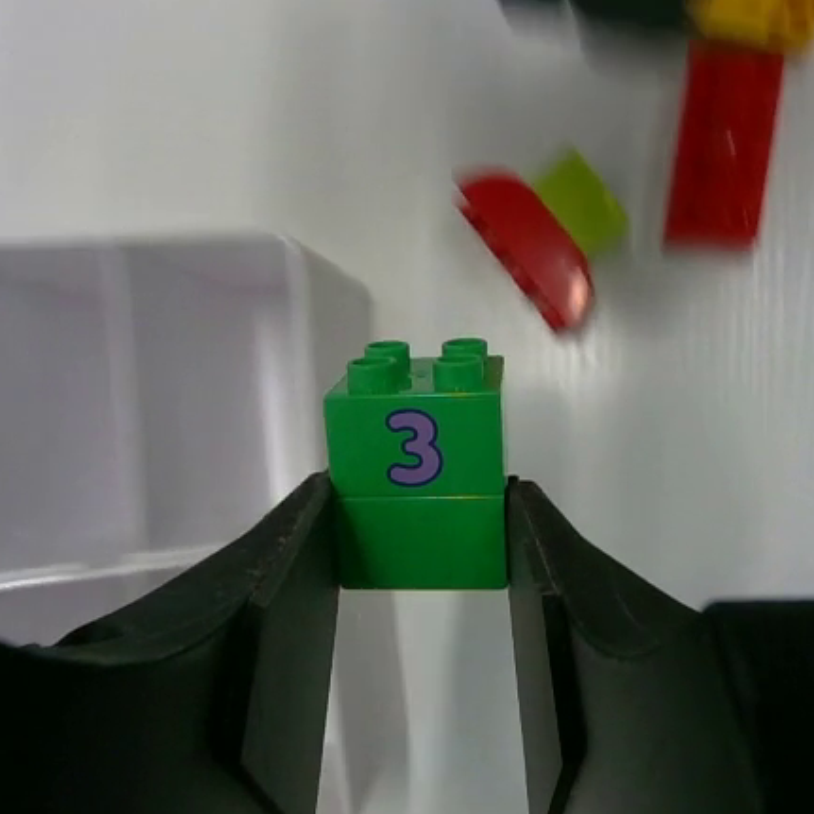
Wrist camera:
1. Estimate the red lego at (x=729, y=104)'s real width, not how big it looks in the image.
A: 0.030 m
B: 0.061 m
A
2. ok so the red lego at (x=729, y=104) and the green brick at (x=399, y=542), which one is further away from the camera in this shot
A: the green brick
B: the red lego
B
